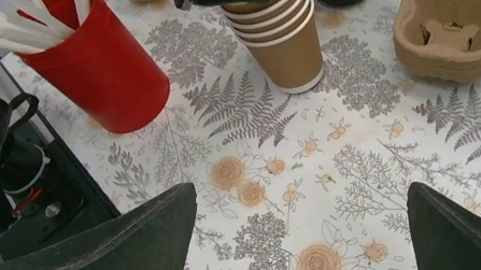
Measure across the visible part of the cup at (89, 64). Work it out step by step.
Real size ≈ 9.9 cm
Endpoints: (64, 94), (122, 25)
Size in the image = √((122 − 64)² + (94 − 25)²) = 90 px
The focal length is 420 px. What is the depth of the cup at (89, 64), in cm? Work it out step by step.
Distance from the camera = focal length × real size / size in the image = 420 × 9.9 / 90 = 46.2 cm
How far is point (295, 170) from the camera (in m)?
0.45
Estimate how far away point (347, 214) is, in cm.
41.6
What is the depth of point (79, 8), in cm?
44.2
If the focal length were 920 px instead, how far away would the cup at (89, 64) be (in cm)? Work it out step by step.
Distance from the camera = focal length × real size / size in the image = 920 × 9.9 / 90 = 101.2 cm
